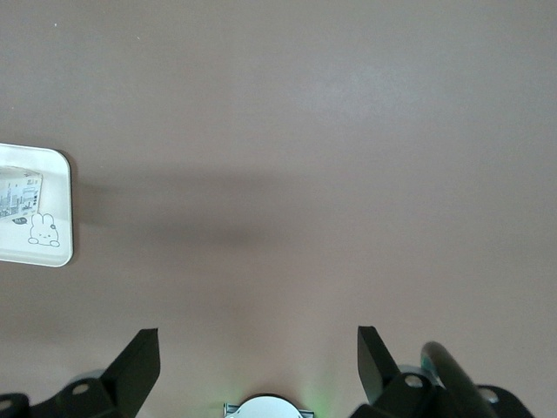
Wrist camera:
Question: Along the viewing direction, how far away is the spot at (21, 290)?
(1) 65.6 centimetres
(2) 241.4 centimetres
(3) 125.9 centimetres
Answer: (1) 65.6 centimetres

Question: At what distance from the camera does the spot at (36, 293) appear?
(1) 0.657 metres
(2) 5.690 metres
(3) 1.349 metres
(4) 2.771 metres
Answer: (1) 0.657 metres

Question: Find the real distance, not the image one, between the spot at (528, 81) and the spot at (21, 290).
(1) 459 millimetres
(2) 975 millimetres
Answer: (2) 975 millimetres

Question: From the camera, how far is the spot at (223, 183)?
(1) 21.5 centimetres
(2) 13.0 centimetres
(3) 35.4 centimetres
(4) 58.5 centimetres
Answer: (4) 58.5 centimetres

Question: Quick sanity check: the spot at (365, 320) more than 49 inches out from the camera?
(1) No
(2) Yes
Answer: (1) No

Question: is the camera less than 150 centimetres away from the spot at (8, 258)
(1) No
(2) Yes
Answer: (2) Yes

